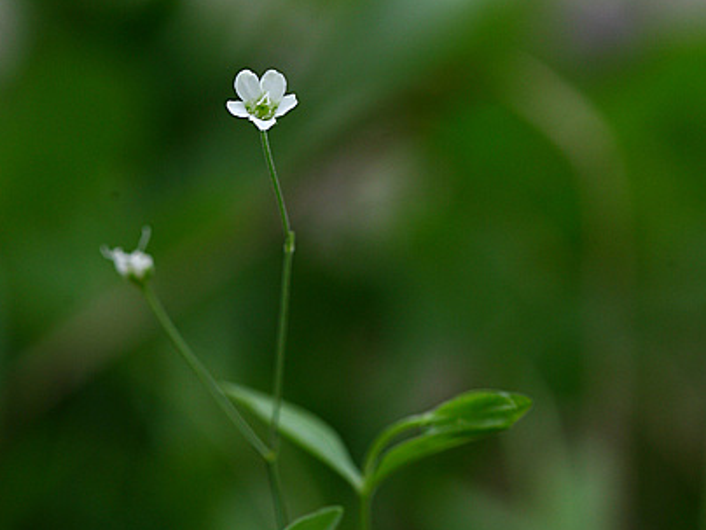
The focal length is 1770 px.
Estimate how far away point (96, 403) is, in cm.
37.9
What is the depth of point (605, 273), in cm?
42.9
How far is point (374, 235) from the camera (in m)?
0.444
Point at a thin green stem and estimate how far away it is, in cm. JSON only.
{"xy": [283, 287], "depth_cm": 19.1}
